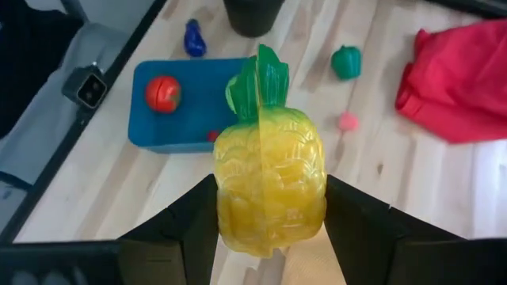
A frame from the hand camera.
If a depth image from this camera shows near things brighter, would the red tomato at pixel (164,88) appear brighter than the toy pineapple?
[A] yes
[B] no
B
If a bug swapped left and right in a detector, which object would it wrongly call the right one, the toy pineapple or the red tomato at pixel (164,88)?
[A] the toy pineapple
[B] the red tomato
B
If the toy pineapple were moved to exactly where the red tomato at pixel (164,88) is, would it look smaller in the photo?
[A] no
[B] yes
B
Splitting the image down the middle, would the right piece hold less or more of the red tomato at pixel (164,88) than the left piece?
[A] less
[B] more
A
